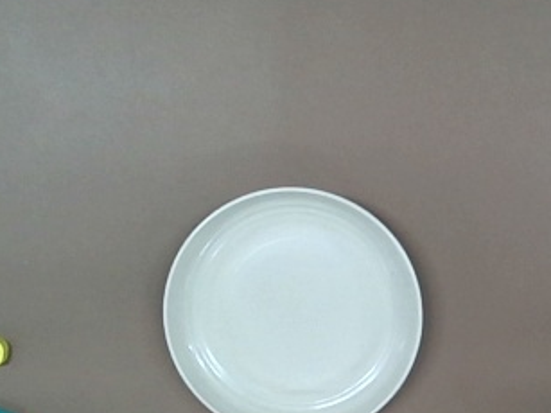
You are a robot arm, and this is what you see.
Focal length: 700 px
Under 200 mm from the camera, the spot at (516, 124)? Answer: no
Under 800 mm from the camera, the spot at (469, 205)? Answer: yes
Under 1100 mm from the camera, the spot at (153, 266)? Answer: yes
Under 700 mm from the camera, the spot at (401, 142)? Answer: yes
